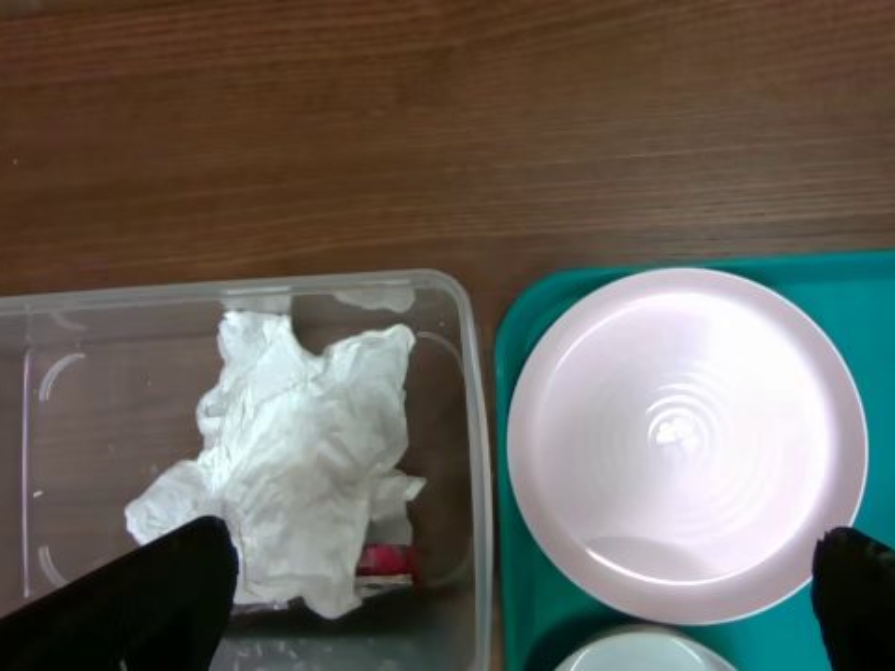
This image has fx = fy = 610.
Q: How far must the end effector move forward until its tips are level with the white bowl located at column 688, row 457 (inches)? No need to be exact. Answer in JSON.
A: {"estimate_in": 8}
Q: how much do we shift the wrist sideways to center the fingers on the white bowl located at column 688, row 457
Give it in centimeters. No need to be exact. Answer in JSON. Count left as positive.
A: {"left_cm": -9}
